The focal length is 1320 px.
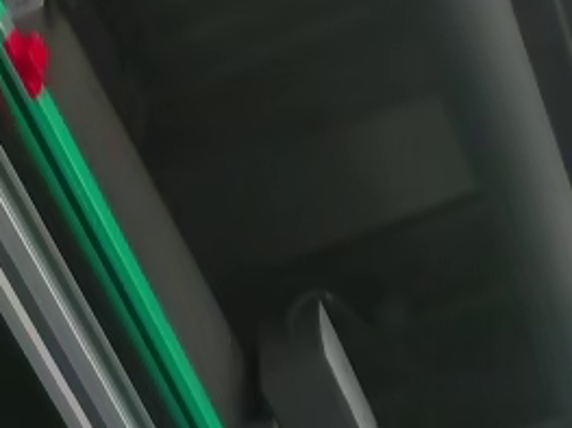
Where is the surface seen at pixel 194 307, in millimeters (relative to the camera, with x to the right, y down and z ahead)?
(-175, 180, 2528)

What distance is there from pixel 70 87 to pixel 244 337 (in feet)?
2.563

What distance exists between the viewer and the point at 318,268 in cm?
300.9

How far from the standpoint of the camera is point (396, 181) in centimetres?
290.1

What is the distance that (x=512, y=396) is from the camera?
3164 millimetres

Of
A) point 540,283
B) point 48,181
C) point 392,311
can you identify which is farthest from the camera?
point 392,311

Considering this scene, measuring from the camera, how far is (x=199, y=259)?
2972 mm

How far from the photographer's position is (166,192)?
9.539 ft

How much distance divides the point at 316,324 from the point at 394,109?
52.3 cm

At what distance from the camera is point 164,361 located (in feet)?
7.529

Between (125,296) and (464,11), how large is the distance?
0.763m

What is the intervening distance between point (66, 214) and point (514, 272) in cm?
90.2

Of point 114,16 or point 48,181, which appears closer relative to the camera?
point 48,181

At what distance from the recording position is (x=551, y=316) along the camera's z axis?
256.2 centimetres

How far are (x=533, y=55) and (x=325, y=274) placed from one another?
705 mm

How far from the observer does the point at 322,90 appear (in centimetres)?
291.7

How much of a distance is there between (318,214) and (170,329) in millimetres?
699

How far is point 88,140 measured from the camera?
2.332 meters

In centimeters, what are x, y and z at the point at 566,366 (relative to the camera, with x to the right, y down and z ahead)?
(54.3, 29.6, 260.9)

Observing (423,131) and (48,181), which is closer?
(48,181)

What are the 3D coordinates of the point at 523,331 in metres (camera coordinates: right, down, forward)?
(0.544, 0.271, 3.084)

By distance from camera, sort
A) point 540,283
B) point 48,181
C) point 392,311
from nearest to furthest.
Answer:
point 48,181 → point 540,283 → point 392,311
